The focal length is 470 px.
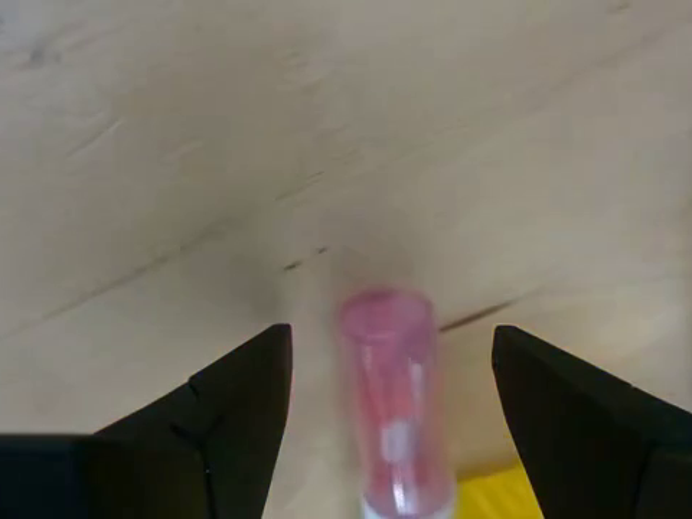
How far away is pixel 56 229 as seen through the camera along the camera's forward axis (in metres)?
0.100

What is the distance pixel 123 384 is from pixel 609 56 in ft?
0.509

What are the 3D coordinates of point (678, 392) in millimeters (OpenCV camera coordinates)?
(136, 54, 188)

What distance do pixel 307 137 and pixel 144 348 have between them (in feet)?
0.219

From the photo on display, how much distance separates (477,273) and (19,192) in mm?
119

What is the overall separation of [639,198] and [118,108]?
0.152 meters

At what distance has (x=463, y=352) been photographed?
6.07 inches

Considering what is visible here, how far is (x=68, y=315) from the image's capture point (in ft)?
0.355

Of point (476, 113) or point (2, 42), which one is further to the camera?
point (476, 113)

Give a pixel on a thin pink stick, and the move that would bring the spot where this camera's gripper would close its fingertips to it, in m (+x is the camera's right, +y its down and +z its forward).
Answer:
(387, 388), offset (0.002, 0.018, 0.030)

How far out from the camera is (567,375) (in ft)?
0.257

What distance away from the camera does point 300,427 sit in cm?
14.6

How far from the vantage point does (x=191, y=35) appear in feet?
0.304

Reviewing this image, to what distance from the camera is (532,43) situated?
0.383ft

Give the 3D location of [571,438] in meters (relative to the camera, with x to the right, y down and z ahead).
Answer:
(0.036, 0.029, 0.074)

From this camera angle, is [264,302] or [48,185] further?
[264,302]

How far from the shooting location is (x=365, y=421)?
0.480 feet

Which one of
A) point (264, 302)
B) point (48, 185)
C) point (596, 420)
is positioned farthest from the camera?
point (264, 302)
